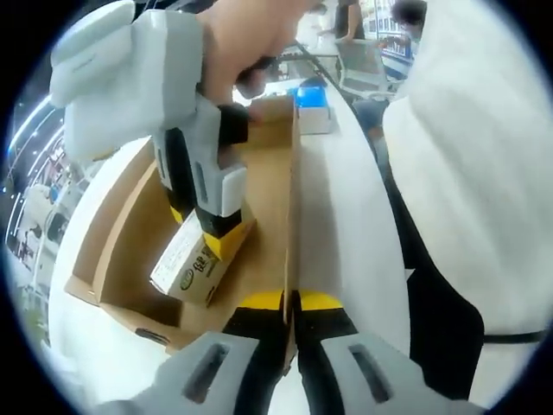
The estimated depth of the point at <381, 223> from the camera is 19.0 centimetres.
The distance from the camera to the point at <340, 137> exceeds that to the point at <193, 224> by 15.5 centimetres.
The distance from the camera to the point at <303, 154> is 27.7 centimetres.
